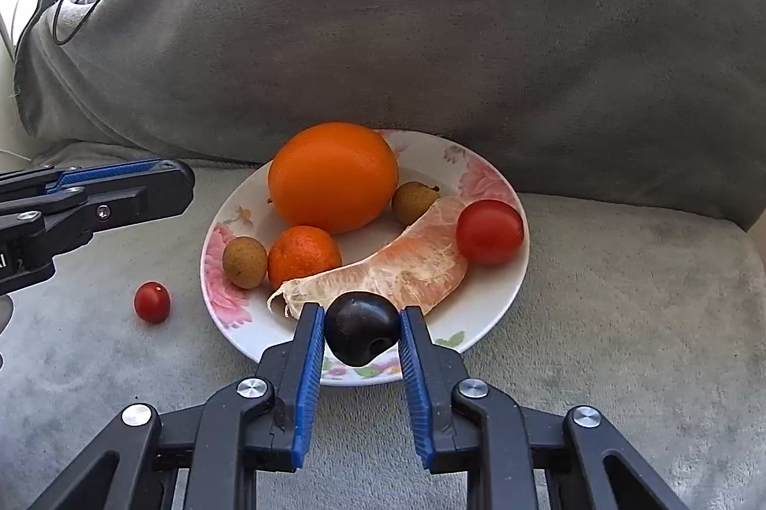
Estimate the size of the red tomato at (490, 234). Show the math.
Real span ≈ 3.1 cm
Opposite edges: (490, 199), (490, 265)
Span in pixels = 265 - 199 = 66 px
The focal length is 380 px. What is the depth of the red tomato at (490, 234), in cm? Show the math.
Depth = focal length · real span / span in pixels = 380 · 3.1 / 66 = 17.8 cm
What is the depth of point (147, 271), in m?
0.244
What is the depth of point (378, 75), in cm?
22.2
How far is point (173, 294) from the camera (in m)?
0.226
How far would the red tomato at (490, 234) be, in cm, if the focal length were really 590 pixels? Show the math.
Depth = focal length · real span / span in pixels = 590 · 3.1 / 66 = 27.7 cm
